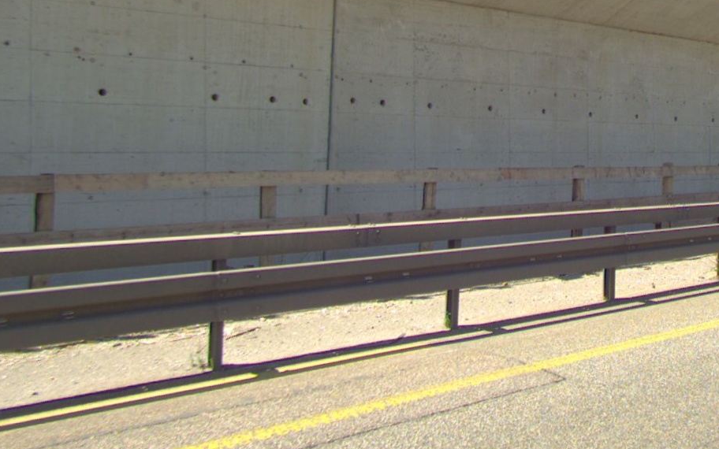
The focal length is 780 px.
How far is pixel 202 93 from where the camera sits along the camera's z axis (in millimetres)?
9321

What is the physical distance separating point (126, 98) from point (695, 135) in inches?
402

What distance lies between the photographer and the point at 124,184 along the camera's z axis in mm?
7409

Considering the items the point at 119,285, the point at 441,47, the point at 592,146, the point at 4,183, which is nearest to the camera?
the point at 4,183

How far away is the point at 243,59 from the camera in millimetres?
9488

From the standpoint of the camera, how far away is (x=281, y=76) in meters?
9.78

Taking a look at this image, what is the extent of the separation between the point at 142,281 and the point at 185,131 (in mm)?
1644

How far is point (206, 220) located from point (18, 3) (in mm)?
2883

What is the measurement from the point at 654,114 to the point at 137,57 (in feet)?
29.2

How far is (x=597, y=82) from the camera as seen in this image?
41.4ft

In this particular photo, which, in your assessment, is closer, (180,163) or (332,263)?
(180,163)

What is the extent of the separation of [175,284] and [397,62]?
393 centimetres

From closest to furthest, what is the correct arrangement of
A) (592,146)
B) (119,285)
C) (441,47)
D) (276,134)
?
(119,285), (276,134), (441,47), (592,146)

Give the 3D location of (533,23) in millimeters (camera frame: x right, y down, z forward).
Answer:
(2699, -3019, 11768)

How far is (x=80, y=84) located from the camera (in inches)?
342

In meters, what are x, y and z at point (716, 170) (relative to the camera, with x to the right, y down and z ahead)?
(5.80, -0.81, 12.01)

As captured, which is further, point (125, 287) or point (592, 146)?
point (592, 146)

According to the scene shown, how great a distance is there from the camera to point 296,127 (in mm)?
9927

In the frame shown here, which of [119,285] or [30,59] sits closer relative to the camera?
[30,59]

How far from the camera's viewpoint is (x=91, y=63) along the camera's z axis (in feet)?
28.6

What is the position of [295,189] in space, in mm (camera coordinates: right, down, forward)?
(-759, -429, 9966)

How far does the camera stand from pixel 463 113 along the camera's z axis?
1120 cm

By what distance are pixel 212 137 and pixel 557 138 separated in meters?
5.58
